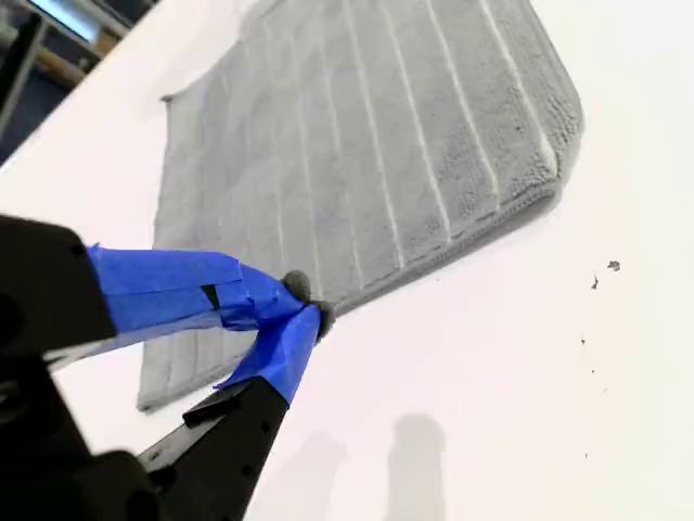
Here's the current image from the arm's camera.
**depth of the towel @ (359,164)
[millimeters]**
265 millimeters.

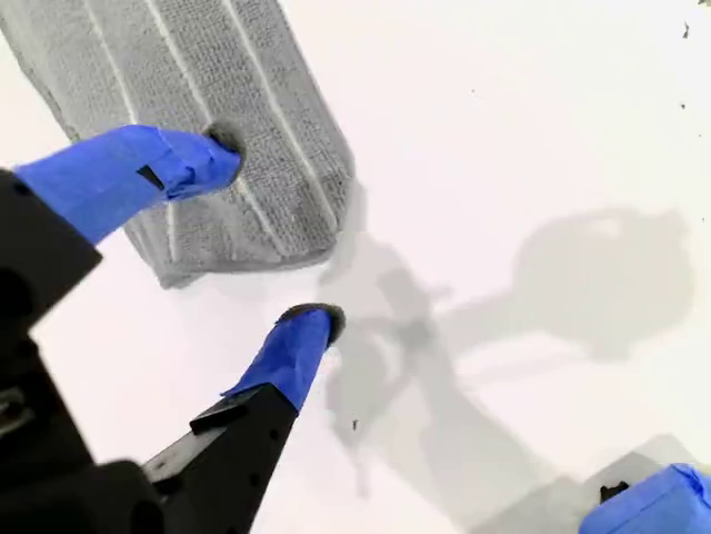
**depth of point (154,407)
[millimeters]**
249 millimeters.

